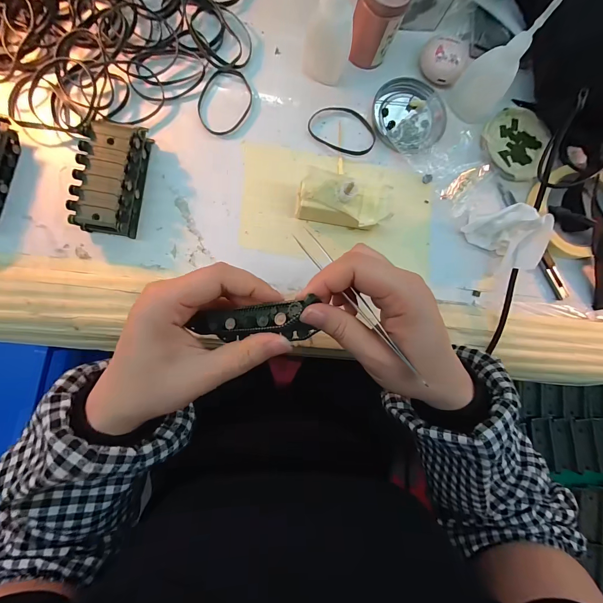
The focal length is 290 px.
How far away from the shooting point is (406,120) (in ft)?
1.016

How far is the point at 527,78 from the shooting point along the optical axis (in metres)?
0.332

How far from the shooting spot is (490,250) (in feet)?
1.020

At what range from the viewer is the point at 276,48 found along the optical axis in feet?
0.995

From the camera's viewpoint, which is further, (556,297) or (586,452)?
(586,452)

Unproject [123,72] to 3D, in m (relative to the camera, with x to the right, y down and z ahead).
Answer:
(-0.167, -0.215, 0.276)

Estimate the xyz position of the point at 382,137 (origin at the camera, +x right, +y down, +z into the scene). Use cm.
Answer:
(8.5, -17.0, 30.4)

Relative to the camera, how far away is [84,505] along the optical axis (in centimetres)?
20.7

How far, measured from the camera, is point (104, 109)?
0.271 meters

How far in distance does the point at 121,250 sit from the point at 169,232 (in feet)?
0.150

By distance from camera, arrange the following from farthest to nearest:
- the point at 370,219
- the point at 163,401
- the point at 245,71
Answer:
the point at 245,71, the point at 370,219, the point at 163,401

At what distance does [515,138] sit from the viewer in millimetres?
329

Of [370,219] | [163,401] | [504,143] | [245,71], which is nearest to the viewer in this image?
[163,401]

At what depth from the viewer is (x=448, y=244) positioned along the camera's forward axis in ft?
0.996

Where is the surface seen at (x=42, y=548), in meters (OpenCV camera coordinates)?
(-0.189, 0.180, 0.217)

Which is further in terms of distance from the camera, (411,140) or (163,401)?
(411,140)

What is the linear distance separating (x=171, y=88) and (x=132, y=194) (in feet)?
0.392

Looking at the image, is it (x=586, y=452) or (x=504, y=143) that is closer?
(x=504, y=143)

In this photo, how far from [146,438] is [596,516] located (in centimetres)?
77.8

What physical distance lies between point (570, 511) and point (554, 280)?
21.6cm

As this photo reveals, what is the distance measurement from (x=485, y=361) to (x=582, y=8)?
376mm

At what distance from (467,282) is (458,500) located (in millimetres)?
198

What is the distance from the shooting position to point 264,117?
0.295 metres
